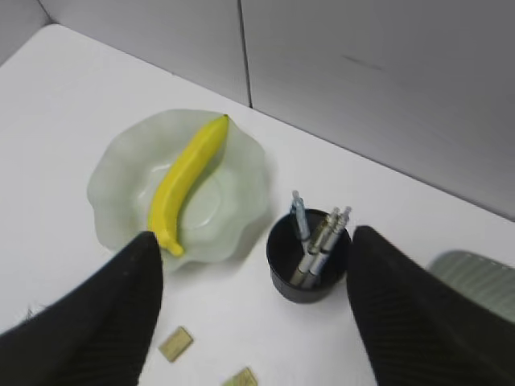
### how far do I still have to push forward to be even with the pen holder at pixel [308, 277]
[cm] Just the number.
24.1

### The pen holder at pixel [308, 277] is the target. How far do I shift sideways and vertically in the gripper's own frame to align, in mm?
right by 61, down by 200

